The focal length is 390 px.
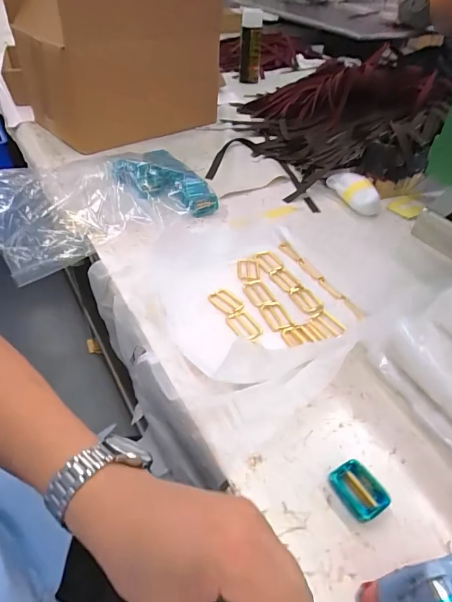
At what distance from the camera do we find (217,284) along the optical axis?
522 mm

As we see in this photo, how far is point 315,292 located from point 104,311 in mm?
293

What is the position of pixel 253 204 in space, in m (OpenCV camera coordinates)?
(0.050, -0.177, 0.710)

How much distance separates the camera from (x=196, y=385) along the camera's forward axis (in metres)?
0.403

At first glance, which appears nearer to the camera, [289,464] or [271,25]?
[289,464]

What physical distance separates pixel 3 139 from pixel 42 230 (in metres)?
1.366

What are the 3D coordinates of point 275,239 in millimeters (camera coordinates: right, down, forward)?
(75, -94, 594)

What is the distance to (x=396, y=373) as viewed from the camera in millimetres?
415

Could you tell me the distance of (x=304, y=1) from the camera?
78.82 inches

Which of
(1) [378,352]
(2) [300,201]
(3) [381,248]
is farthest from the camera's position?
(2) [300,201]

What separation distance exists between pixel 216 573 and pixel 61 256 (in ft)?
1.560

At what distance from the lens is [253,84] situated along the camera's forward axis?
1.303 m

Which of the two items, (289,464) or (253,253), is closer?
(289,464)

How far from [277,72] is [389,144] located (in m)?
0.866

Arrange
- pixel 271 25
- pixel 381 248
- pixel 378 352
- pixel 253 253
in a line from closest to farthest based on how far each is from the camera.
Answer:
pixel 378 352, pixel 253 253, pixel 381 248, pixel 271 25

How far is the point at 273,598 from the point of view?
20.3 cm

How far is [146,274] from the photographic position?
52.9cm

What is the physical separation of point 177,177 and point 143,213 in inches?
4.55

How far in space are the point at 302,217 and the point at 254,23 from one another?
0.830 m

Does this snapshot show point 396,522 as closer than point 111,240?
Yes

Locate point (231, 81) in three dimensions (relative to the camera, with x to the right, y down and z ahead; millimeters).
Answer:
(19, -734, 1303)

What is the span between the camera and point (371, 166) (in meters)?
0.711

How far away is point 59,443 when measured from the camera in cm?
29.7
